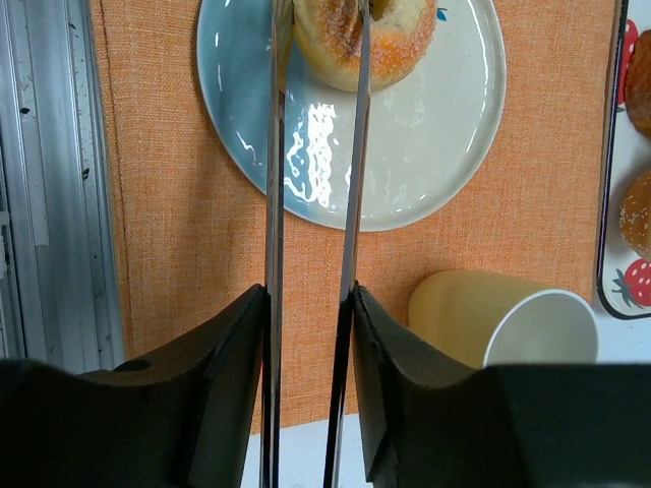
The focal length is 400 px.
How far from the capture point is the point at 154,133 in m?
0.231

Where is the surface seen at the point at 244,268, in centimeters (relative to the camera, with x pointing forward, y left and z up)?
(25.9, 5.3, -1.2)

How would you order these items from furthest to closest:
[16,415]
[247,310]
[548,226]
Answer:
[548,226], [247,310], [16,415]

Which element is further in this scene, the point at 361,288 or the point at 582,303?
the point at 582,303

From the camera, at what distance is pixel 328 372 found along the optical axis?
0.936 feet

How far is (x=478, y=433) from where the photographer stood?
0.037 metres

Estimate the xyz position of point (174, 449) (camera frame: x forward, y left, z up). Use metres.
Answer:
(0.063, 0.024, -0.032)

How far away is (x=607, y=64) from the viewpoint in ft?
1.029

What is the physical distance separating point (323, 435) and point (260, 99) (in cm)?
23.9

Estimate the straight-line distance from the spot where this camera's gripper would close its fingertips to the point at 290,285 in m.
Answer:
0.122

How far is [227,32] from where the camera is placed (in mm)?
229

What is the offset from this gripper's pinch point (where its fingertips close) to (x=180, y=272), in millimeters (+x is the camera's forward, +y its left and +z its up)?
(97, 84, 2)

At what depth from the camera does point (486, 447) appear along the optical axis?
0.035 metres

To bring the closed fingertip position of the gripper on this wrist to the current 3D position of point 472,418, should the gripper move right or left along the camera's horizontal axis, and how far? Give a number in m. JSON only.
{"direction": "right", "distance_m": 0.021}

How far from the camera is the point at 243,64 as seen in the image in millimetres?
236

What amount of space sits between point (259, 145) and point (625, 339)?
1.258 feet

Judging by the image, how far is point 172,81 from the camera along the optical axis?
23.1 cm

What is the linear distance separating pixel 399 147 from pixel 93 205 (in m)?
0.204

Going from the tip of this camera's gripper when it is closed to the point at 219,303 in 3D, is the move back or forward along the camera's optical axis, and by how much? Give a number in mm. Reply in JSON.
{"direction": "forward", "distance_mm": 107}

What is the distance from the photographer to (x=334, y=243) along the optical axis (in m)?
0.275

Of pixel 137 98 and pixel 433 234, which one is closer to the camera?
pixel 137 98

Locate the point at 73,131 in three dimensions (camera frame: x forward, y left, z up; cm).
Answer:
(24.3, 15.5, 7.3)

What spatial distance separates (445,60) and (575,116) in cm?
12.2

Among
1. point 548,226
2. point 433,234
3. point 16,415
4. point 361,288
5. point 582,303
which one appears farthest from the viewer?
point 548,226

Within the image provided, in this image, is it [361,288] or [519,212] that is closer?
[361,288]

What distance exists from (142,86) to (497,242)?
0.888 feet

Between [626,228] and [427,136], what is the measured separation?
0.666 ft
